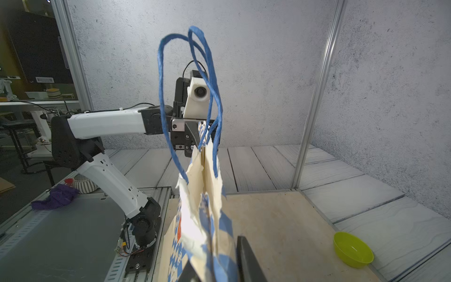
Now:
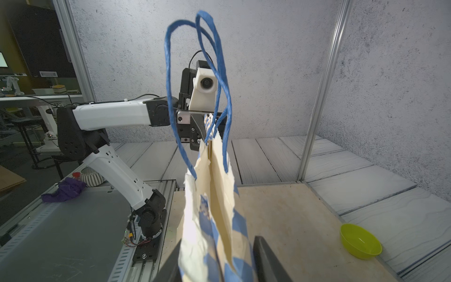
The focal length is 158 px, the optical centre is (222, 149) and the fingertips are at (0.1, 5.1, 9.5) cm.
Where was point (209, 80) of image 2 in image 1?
[203, 89]
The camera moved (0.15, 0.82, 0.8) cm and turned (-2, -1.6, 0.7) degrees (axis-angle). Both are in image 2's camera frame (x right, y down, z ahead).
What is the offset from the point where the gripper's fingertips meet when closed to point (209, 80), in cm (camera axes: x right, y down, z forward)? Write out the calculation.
Match in image 1: (203, 89)
Lens distortion: small
With the camera's turn undone = (203, 89) rotated by (2, 1.6, -0.7) degrees = (206, 83)
Disparity in x = 206 - 209 = -3 px, too small to triangulate
Depth ≈ 26.0 cm
Right of the camera ≈ -2.2 cm
Down from the camera ≈ -10.6 cm
Offset = (right, down, depth) - fingertips = (-2.2, -10.6, 26.0) - (0.1, 5.1, 9.5) = (-2.3, -15.7, 16.5) cm
Would the fingertips close on that exact spot? no
